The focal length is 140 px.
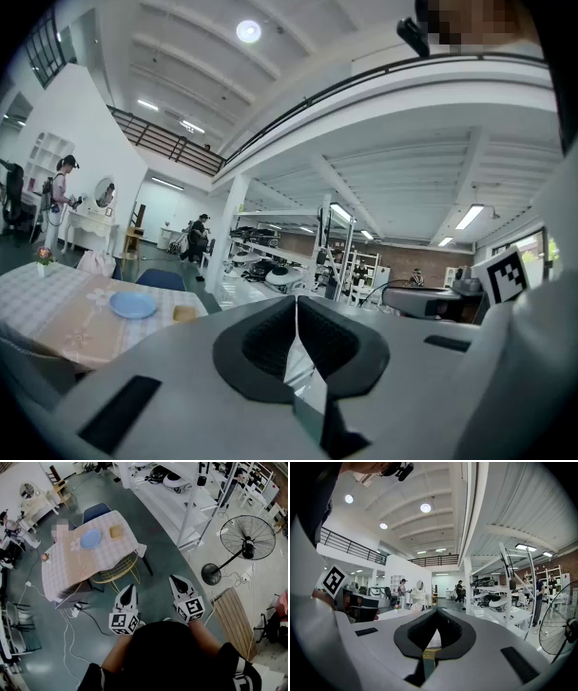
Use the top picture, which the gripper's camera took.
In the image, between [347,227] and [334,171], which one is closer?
[347,227]

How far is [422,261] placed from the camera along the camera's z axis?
12.864 ft

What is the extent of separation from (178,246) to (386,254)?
24.497 feet

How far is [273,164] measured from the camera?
202.0 cm

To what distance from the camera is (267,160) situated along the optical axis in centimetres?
194.9

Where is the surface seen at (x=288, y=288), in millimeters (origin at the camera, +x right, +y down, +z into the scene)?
(-16, 595, 1398)

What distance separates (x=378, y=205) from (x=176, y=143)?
19.657 feet

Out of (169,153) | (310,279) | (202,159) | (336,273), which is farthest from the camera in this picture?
(202,159)

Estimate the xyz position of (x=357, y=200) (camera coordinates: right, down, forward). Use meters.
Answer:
(1.476, -0.632, 2.908)

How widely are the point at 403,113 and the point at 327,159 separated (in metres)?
1.268

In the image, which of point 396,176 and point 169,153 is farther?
point 169,153

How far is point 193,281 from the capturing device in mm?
2585

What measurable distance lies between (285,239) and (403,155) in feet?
14.416

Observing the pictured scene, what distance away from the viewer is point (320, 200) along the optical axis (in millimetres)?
3738

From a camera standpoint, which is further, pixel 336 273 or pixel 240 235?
pixel 240 235

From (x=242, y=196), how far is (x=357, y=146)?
2.095m

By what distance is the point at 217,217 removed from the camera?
531.4cm

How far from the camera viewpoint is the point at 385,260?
4.762 metres

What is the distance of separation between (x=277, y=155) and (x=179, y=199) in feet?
14.676

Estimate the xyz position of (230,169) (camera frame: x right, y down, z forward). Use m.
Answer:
(-1.382, -1.422, 3.107)

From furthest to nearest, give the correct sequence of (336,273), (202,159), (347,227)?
(202,159) → (347,227) → (336,273)

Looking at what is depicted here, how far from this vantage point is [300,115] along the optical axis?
1443 millimetres

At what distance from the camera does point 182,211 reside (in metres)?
4.407
